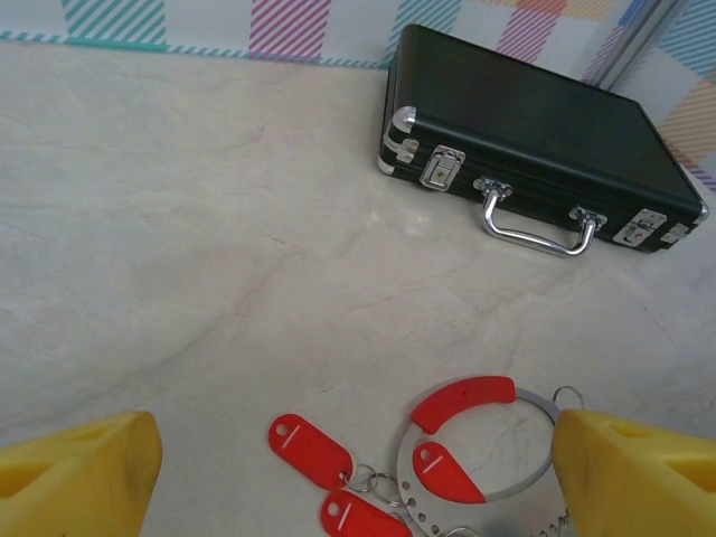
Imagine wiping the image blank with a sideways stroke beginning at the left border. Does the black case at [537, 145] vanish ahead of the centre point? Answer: No
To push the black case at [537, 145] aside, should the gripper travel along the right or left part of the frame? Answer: Right
